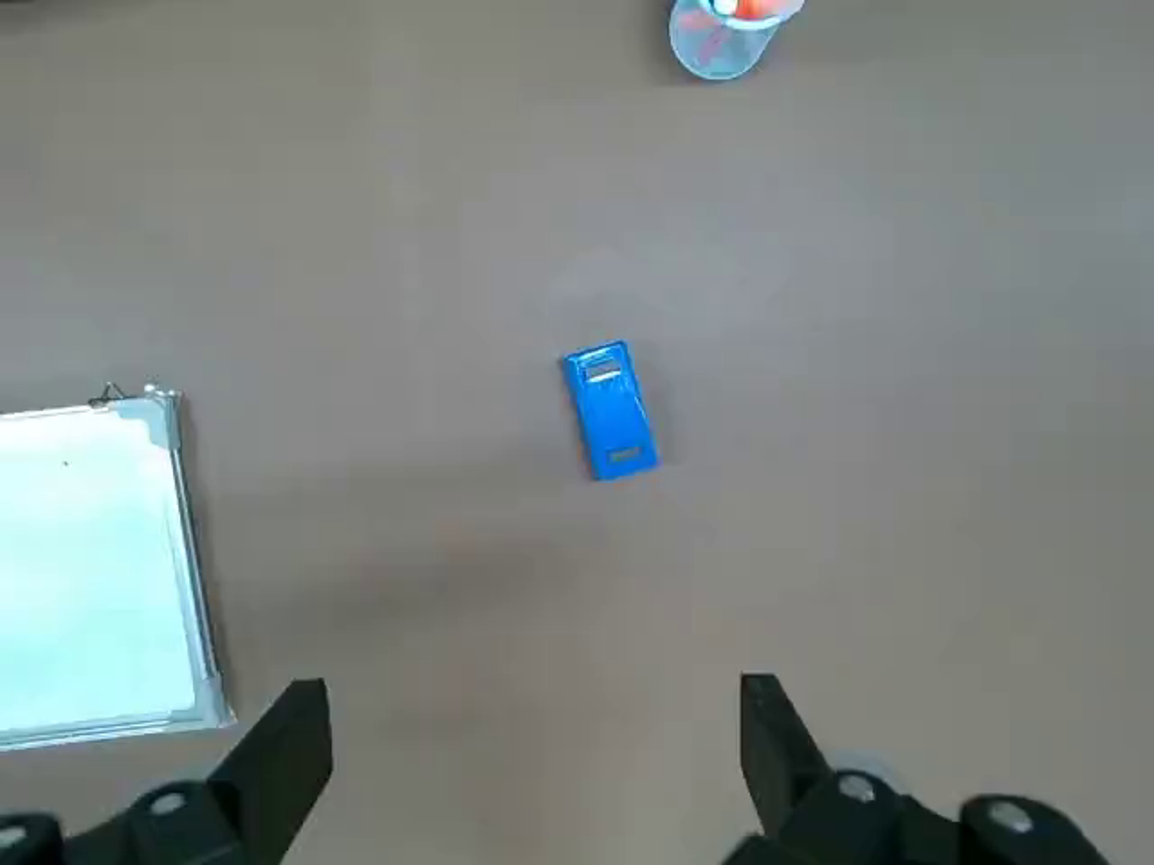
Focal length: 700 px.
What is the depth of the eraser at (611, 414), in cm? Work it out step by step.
Actual size ≈ 10.9 cm
Opposite edges: (592, 346), (628, 474)
Size in the image = √((628 - 592)² + (474 - 346)²) = 133 px
Distance from the camera = focal length × actual size / size in the image = 700 × 10.9 / 133 = 57.4 cm
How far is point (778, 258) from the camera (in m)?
0.592
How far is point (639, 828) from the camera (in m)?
0.637
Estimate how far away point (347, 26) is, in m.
0.569
